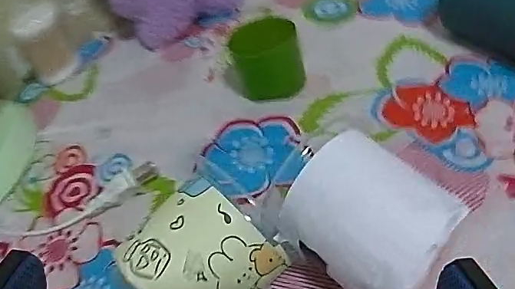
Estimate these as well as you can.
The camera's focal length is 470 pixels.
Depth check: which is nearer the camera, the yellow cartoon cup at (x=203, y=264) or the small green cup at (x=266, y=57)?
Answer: yellow cartoon cup
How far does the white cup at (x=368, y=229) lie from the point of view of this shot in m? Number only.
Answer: 0.181
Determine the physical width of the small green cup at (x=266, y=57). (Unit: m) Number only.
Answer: 0.048
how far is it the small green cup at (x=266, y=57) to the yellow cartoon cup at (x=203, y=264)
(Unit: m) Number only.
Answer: 0.170
